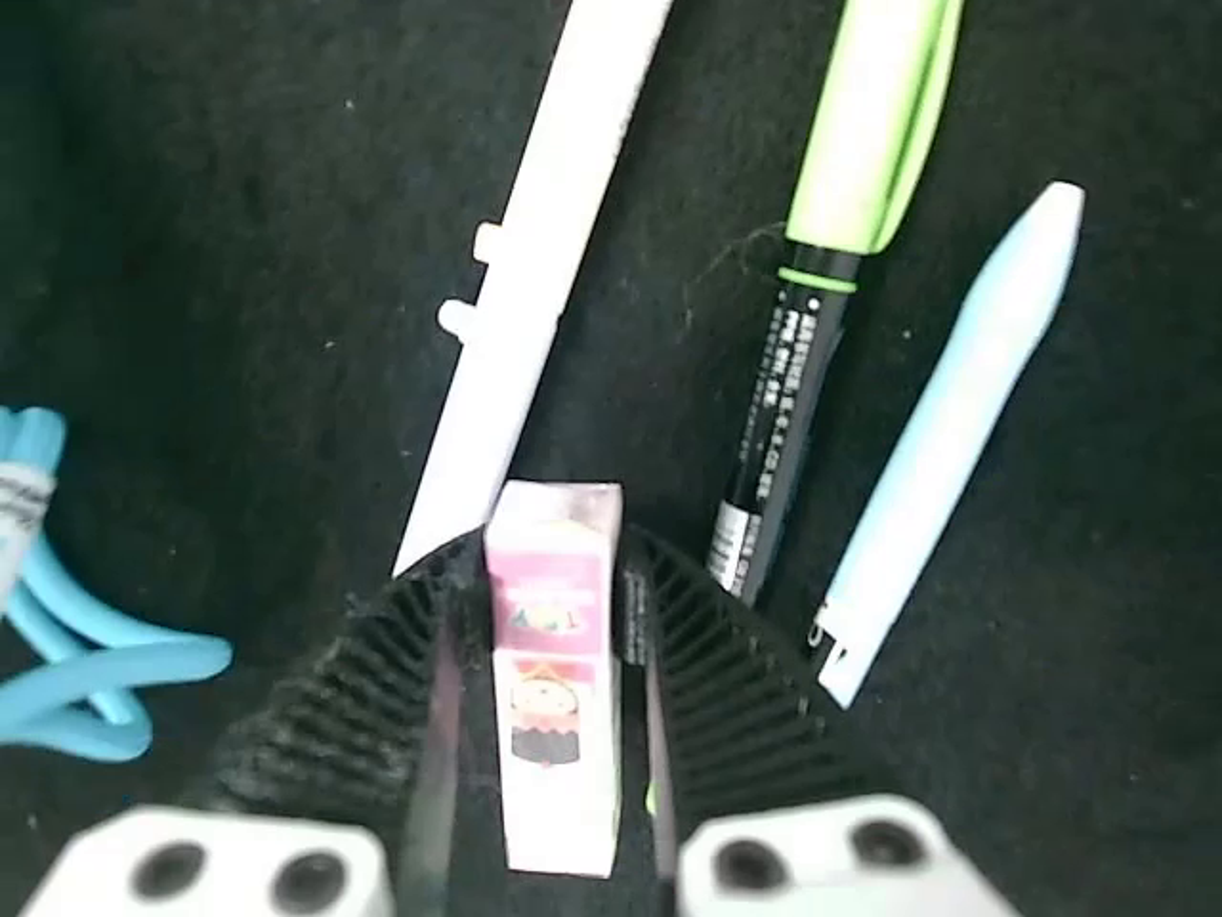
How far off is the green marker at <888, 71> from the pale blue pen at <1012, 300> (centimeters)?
approx. 3.7 cm
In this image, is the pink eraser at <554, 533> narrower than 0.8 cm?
no
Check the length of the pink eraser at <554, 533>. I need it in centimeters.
approx. 6.5 cm
